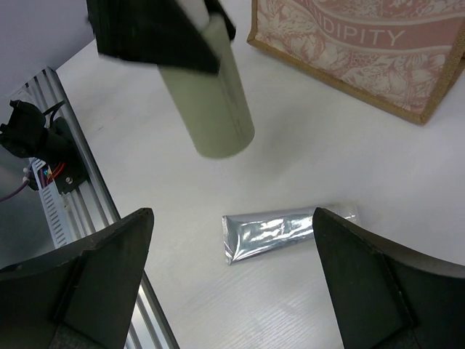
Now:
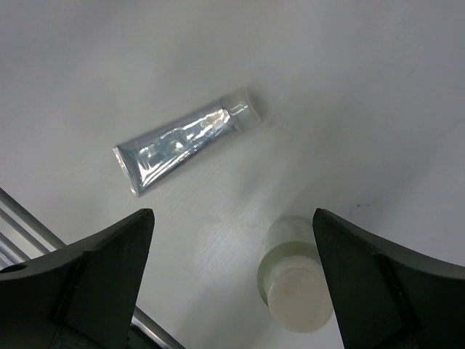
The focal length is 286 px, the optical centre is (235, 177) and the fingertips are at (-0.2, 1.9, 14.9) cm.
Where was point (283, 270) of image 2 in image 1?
out of view
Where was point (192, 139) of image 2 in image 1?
[296, 229]
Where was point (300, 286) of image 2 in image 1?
out of view
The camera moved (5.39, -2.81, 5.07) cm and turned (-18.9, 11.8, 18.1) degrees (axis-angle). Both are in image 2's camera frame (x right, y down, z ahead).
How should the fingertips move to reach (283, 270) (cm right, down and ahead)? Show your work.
Match in image 1: out of view, so can't triangulate
Estimated depth ≈ 20.8 cm
Right of the camera = (x − centre x) × depth / focal length = (283 − 235) × 20.8 / 286 = 3.5 cm
Down from the camera = (y − centre y) × depth / focal length = (270 − 177) × 20.8 / 286 = 6.8 cm
From the fingertips = (right, down, depth) − fingertips = (3.5, 6.8, 20.8) − (-0.2, 1.9, 14.9) = (3.7, 4.9, 5.9) cm
Would closing now pinch that exact spot? no
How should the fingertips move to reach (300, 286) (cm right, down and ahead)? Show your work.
Match in image 1: out of view, so can't triangulate
Estimated depth ≈ 20.3 cm
Right of the camera = (x − centre x) × depth / focal length = (300 − 235) × 20.3 / 286 = 4.6 cm
Down from the camera = (y − centre y) × depth / focal length = (286 − 177) × 20.3 / 286 = 7.7 cm
From the fingertips = (right, down, depth) − fingertips = (4.6, 7.7, 20.3) − (-0.2, 1.9, 14.9) = (4.8, 5.8, 5.4) cm
Would closing now pinch that exact spot? no
